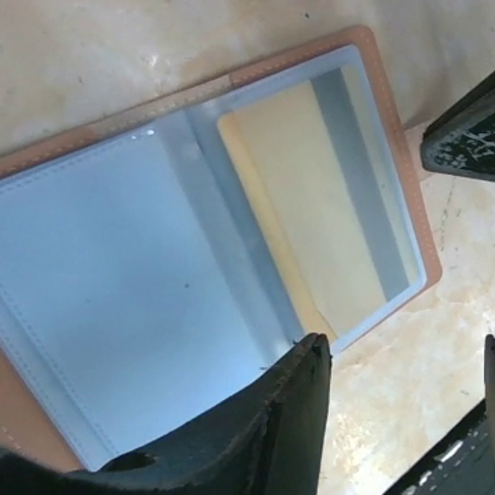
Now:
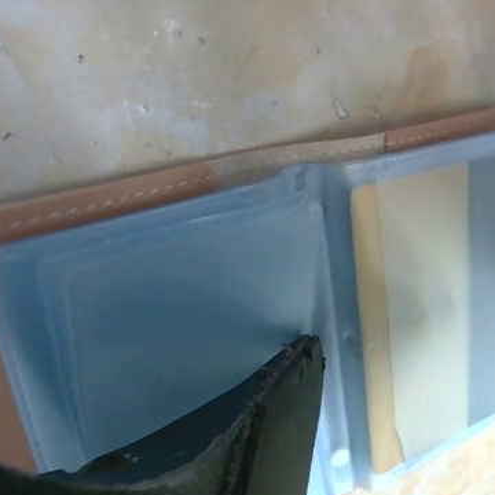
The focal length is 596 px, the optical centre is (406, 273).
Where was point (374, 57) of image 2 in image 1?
[142, 75]
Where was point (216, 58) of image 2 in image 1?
out of view
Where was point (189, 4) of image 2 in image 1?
out of view
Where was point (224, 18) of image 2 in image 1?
out of view
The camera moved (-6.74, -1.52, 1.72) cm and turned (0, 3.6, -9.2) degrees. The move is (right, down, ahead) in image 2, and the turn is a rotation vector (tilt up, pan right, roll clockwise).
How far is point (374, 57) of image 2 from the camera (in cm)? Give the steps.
Same point in image 1: (142, 75)
Lens distortion: small
Corrected for the turn = (142, 75) rotated by (0, -3.6, 9.2) degrees = (133, 25)
Disparity in x = 133 - 374 = -241 px
Pixels from centre = 133 - 406 = -273 px
Depth = (focal length * move right - pixels from centre * move ahead) / disparity = (596 * (-6.74) - (-273) * 1.72) / (-241) = (-4017.04 - (-469.56)) / (-241) = -3547.48 / (-241) = 14.7 cm
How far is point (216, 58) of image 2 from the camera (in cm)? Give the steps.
Same point in image 1: out of view, so can't triangulate
Estimated depth: about 12.0 cm
